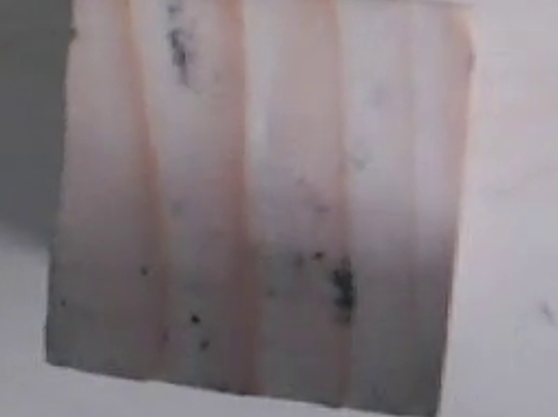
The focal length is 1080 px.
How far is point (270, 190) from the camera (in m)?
0.131
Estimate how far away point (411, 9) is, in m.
0.129
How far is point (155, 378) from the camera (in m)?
0.134
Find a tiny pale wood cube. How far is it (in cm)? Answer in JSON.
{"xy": [256, 241], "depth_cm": 13.2}
